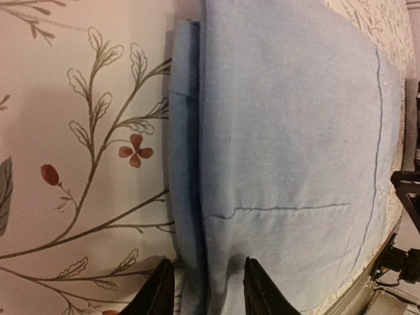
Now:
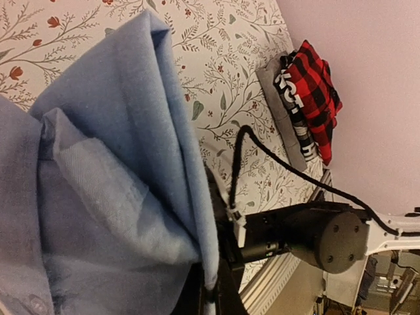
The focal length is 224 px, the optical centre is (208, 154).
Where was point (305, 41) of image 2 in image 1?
out of view
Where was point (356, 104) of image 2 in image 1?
out of view
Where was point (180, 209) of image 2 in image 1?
moved
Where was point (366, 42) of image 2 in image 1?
out of view
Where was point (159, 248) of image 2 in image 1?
moved
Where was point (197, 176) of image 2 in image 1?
moved
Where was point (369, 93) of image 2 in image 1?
out of view
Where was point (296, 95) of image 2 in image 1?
out of view
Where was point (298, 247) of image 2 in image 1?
moved
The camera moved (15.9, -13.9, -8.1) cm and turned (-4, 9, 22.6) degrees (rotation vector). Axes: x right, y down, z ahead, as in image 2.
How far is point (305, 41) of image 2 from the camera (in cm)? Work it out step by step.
Match in image 1: out of view, so can't triangulate
Depth by eye: about 47.7 cm
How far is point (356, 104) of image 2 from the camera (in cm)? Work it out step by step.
Match in image 1: out of view, so can't triangulate
Depth by eye: about 58.4 cm
